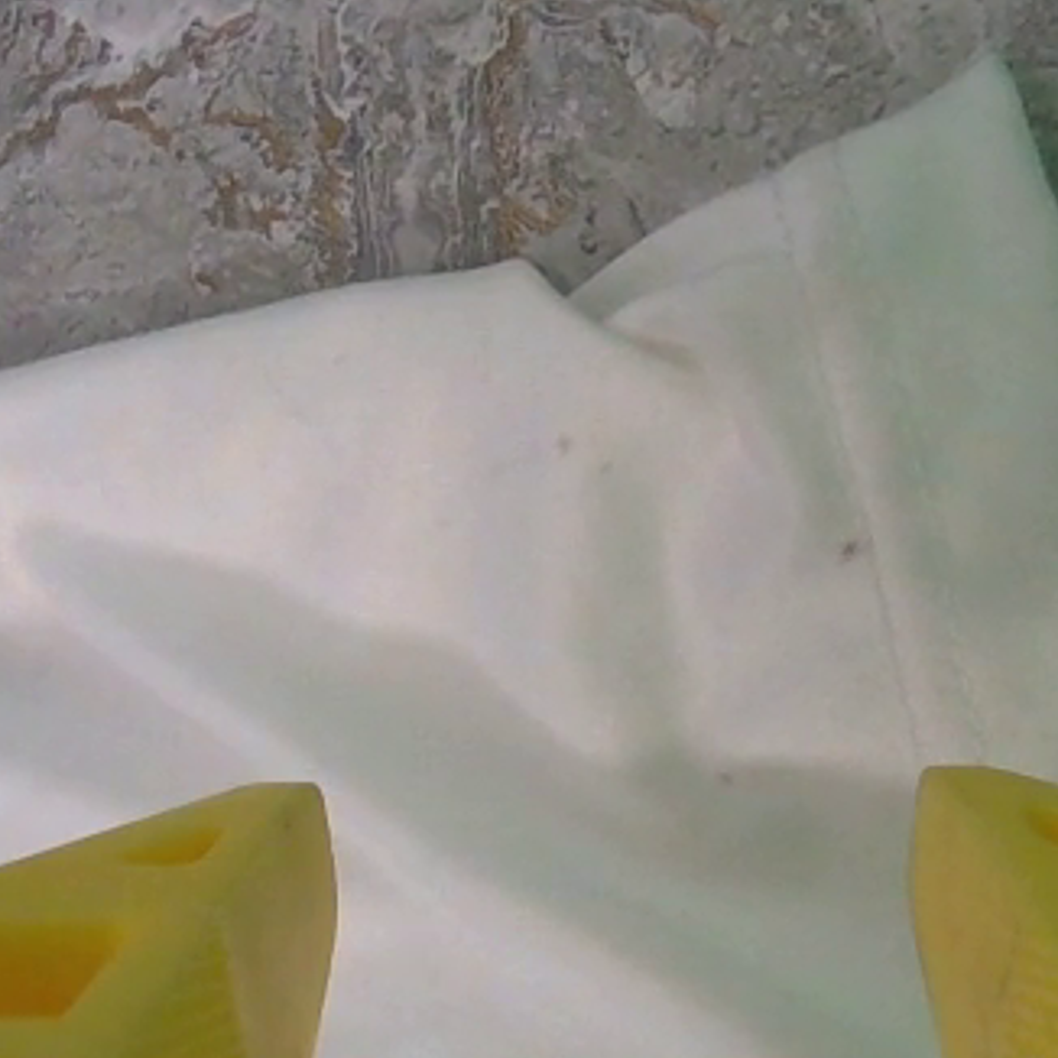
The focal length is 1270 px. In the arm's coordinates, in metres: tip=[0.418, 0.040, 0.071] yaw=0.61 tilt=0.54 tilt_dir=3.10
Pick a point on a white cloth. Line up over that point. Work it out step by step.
White cloth: at (615, 589)
Going straight down, the gripper lands at: (798, 646)
Error right in the image: about -0.021 m
Error up in the image: about 0.003 m
Image right, in the arm's axes = (cos(yaw), sin(yaw)) = (cos(0.61), sin(0.61)) = (0.820, 0.573)
Image up, in the arm's axes = (-sin(yaw), cos(yaw)) = (-0.573, 0.820)
Move = error right * image right + error up * image up = -0.021 * (0.820, 0.573) + 0.003 * (-0.573, 0.820) = (-0.019, -0.010) m
Goal = tip + move = (0.418, 0.040) + (-0.019, -0.010) = (0.399, 0.030) m
Distance to move = sqrt((-0.019)^2 + (-0.010)^2) = 0.021 m
Already lined up (within 0.02 m)? 0.021 >= 0.02, so no
